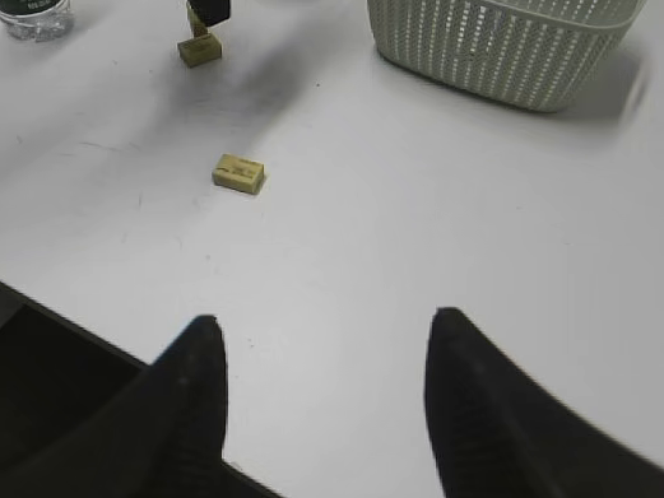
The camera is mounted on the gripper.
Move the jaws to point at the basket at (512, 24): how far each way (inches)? 5.3 inches to the right, 0.9 inches up
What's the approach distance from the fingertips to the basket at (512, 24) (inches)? About 14.0 inches
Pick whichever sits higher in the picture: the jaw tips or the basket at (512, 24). The basket at (512, 24)
